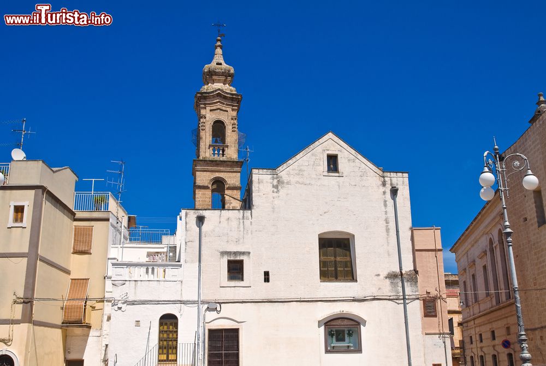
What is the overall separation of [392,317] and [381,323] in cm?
56

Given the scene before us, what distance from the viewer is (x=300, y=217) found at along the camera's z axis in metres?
27.6

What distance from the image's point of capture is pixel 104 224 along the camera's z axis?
1148 inches

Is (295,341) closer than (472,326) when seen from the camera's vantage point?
Yes

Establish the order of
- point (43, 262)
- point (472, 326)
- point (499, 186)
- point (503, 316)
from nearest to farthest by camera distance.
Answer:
point (499, 186) < point (43, 262) < point (503, 316) < point (472, 326)

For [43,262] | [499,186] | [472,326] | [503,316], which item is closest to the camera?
[499,186]

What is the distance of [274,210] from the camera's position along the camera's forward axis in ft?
90.6

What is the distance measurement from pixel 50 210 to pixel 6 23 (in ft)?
27.2

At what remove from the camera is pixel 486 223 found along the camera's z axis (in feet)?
113

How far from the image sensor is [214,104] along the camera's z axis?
40.6 meters

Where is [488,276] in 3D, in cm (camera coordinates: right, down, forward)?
(1260, 543, 3459)

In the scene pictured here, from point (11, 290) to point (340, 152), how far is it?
15956 mm

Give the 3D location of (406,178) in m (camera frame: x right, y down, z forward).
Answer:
(6.50, -0.23, 28.89)

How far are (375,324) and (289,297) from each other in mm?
4043

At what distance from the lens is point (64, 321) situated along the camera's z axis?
87.7 feet

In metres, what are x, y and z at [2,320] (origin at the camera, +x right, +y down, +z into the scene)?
(-11.04, 5.60, 24.20)

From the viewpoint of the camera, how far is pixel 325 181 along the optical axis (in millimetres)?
28344

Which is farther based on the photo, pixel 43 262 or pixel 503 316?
pixel 503 316

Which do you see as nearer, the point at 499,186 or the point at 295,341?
the point at 499,186

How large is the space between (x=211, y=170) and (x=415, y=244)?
16230 mm

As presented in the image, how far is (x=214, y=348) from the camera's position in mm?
25453

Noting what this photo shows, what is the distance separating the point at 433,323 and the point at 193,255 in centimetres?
1123

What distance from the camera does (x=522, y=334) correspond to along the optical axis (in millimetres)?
16125
